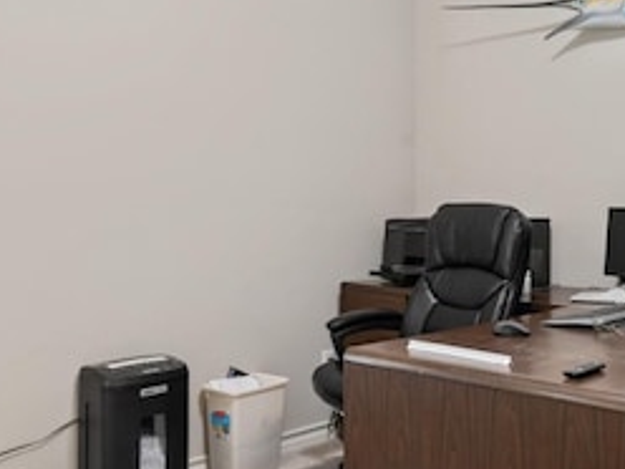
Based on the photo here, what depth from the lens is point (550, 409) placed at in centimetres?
161

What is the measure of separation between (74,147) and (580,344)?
198 centimetres

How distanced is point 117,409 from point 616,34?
8.72ft

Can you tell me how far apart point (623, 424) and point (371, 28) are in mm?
3034

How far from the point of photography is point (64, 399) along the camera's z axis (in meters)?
3.03

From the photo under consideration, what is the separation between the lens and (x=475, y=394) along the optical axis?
1.76m

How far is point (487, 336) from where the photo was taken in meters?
2.22

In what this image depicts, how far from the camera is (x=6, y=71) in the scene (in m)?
2.86

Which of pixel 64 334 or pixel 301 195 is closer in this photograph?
pixel 64 334

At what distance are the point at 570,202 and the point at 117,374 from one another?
218cm

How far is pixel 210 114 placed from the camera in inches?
135

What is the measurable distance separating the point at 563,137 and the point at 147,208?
6.42 feet

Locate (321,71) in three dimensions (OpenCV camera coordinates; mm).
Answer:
(55, -808, 3882)

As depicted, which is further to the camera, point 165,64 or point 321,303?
point 321,303

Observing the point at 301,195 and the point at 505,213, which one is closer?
the point at 505,213

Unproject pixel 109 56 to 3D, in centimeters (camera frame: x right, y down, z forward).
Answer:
(-77, -69, 312)

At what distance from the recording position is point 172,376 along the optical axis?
3.05 metres

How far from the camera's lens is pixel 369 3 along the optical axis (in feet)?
13.5

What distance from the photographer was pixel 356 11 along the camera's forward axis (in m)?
4.05

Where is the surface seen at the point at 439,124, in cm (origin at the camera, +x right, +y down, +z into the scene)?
(70, -60, 422)

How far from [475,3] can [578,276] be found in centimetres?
152
